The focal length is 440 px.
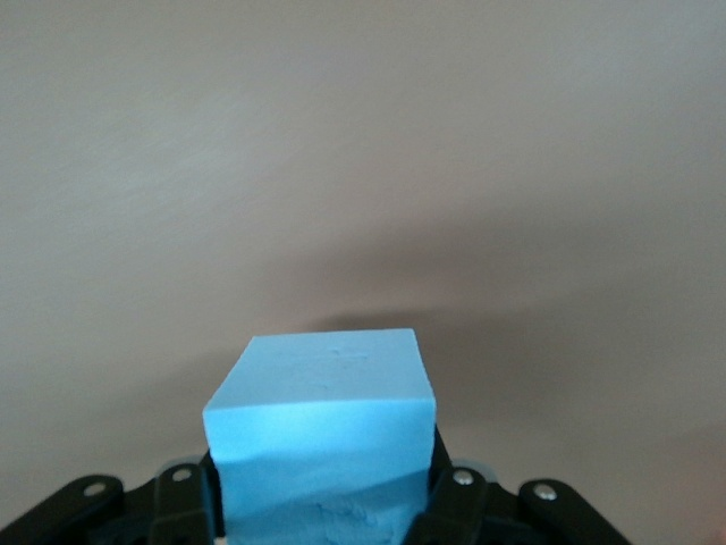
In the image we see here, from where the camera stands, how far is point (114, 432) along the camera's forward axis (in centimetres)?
22.8

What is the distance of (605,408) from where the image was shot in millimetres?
244

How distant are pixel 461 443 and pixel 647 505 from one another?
0.397ft

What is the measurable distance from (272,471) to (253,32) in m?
0.189

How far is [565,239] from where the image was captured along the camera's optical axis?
0.748 ft

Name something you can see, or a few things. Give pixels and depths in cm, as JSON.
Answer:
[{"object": "blue block", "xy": [320, 427], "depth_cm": 11.5}]

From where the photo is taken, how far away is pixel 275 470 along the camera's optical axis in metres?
0.117

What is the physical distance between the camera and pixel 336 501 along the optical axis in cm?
11.8

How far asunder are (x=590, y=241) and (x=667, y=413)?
0.368ft

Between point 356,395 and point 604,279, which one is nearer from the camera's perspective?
point 356,395

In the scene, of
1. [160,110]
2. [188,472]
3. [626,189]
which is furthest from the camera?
[626,189]

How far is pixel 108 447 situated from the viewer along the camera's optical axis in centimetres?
22.9

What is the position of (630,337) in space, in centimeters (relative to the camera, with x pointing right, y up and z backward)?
(14.5, -3.5, -23.9)

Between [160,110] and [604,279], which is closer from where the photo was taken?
[160,110]

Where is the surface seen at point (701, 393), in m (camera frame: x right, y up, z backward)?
(0.190, -0.068, -0.247)

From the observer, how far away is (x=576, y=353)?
23.8 centimetres

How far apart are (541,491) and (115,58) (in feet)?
0.788

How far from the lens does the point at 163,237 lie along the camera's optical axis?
21.5 centimetres
